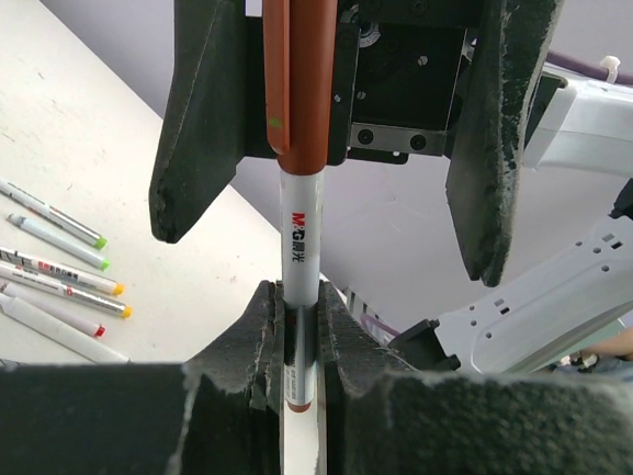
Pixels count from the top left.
* **real distance the spot at pixel (350, 191) to the cap seen at (301, 70):** 630 mm
* **the cap seen at (301, 70) distance from lens:** 77 mm
* **distant one of the spot at pixel (296, 187), the spot at pixel (350, 191):** the spot at pixel (350, 191)
* **farther from lens, the spot at pixel (172, 103) or the spot at pixel (3, 330):** the spot at pixel (3, 330)
* **distance from camera to the spot at pixel (90, 156):** 461 mm
* **foreground pick, the spot at pixel (315, 51) vs the spot at pixel (178, 180):** the spot at pixel (315, 51)
* **3D distance between the spot at pixel (296, 187) and the spot at pixel (315, 51):** 28 mm
